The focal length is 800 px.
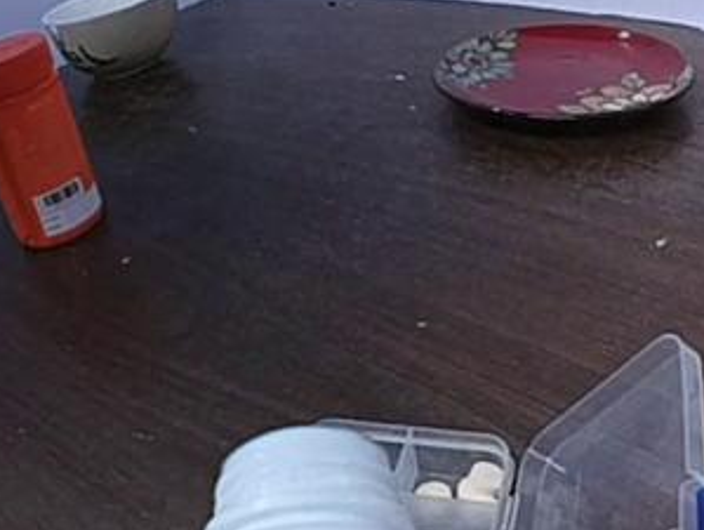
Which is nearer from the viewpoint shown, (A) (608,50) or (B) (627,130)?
(B) (627,130)

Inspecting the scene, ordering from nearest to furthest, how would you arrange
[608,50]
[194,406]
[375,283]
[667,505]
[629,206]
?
1. [667,505]
2. [194,406]
3. [375,283]
4. [629,206]
5. [608,50]

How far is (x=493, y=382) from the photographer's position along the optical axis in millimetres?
276

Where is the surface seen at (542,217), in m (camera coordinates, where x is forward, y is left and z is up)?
(0.360, -0.087, 0.022)

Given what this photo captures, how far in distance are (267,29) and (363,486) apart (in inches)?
24.70

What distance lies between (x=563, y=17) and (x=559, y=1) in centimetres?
4.5

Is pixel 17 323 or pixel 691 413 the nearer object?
pixel 691 413

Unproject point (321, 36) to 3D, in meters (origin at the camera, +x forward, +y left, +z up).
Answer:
(0.637, 0.024, 0.187)

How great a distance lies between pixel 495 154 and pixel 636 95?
100 mm

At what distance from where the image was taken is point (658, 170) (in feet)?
1.25

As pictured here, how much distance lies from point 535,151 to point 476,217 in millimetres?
72

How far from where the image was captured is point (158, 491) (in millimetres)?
255

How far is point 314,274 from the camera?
349 millimetres

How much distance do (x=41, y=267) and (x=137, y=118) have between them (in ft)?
0.62

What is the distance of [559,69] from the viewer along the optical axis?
486 mm

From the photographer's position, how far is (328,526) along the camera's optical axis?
0.303 feet

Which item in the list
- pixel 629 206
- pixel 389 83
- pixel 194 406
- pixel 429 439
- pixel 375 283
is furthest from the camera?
pixel 389 83

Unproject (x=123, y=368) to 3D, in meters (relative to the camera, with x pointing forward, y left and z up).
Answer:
(0.313, 0.093, -0.042)

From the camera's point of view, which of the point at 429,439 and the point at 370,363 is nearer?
the point at 429,439

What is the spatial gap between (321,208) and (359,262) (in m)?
0.06

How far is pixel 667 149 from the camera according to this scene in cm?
39.7

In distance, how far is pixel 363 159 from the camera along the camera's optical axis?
0.44 meters

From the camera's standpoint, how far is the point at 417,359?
0.958 feet
